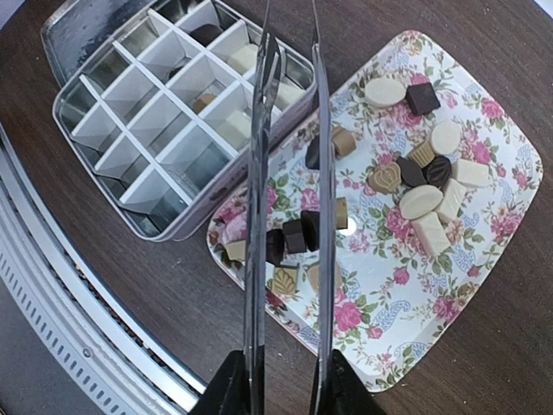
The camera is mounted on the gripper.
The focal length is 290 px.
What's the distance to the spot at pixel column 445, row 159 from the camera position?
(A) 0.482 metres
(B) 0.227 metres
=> B
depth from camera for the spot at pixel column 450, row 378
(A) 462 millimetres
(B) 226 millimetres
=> B
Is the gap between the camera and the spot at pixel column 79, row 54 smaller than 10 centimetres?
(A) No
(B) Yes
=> A
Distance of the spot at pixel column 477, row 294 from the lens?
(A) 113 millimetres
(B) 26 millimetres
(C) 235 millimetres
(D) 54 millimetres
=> C
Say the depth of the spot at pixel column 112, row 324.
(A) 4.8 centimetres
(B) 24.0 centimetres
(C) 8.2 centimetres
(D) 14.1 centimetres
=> B
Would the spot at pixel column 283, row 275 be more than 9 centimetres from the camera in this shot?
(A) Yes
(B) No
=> A
